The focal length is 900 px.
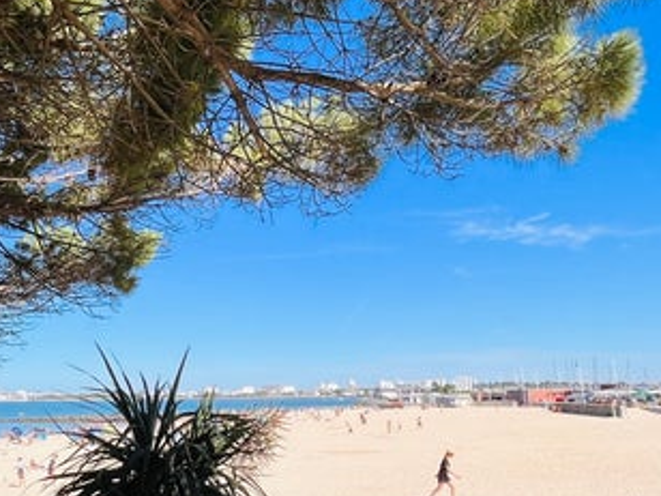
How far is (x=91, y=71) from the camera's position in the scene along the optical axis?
100.0 inches

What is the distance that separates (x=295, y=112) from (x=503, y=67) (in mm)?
776

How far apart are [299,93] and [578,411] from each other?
192 feet

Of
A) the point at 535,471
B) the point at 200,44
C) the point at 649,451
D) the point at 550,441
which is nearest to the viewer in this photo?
the point at 200,44

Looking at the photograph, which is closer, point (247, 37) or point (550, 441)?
point (247, 37)

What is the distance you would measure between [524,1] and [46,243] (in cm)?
208

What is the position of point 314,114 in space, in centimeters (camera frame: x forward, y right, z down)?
(344, -7, -50)

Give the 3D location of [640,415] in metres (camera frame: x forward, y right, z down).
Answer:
(48.02, 15.35, 8.44)

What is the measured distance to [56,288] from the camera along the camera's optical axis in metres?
3.74

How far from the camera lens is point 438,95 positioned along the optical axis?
3.16 meters

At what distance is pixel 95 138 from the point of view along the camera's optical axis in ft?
10.4

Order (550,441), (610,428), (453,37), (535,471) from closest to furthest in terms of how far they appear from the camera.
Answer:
1. (453,37)
2. (535,471)
3. (550,441)
4. (610,428)

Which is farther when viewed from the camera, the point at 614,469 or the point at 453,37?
the point at 614,469

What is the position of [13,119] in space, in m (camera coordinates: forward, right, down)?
(2.67, -0.97, -0.40)

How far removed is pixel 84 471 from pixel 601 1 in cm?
256

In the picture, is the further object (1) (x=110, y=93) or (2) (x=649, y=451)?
(2) (x=649, y=451)

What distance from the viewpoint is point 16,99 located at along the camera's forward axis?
255cm

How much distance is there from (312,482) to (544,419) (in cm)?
3172

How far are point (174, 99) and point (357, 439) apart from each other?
32.0 m

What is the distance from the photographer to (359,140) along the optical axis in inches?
139

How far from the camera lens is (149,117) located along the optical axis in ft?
9.29

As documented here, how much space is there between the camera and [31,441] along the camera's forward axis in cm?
3714

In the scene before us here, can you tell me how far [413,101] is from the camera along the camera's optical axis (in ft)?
11.2
